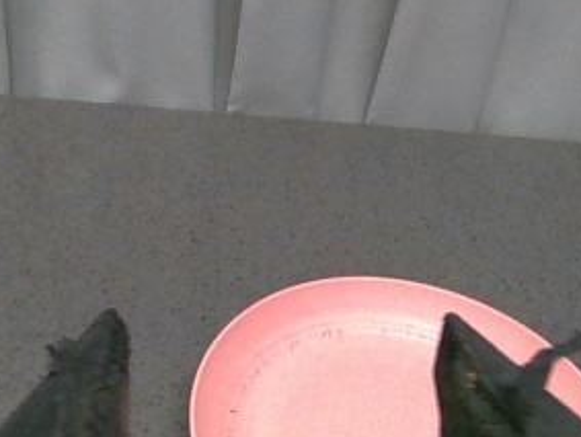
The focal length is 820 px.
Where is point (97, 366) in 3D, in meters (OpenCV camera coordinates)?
(-0.020, 0.016, 0.085)

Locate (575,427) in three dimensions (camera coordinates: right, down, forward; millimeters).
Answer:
(27, 20, 81)

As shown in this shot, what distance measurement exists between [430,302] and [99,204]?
0.252 meters

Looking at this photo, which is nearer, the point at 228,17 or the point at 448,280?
the point at 448,280

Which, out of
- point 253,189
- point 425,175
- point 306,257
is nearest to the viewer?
point 306,257

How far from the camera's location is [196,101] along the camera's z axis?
736mm

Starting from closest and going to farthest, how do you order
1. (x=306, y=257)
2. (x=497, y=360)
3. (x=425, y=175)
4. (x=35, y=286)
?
(x=497, y=360) < (x=35, y=286) < (x=306, y=257) < (x=425, y=175)

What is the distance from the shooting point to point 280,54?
0.708 meters

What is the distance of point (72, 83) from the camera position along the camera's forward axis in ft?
2.394

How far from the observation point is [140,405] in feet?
1.496

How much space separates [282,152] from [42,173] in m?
0.200

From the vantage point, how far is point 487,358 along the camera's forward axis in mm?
91

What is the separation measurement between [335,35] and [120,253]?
0.923 ft

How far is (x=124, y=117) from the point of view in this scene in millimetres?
713

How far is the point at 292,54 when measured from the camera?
2.328 feet

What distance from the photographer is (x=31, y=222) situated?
0.577 metres

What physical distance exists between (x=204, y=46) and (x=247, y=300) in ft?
0.876

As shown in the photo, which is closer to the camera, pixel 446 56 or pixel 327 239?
pixel 327 239

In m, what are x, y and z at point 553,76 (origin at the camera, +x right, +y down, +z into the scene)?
(0.227, -0.124, 0.739)

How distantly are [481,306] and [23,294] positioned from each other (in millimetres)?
286

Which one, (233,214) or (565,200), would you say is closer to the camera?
(233,214)

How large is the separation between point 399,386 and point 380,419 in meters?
0.029

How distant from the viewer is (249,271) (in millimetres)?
562
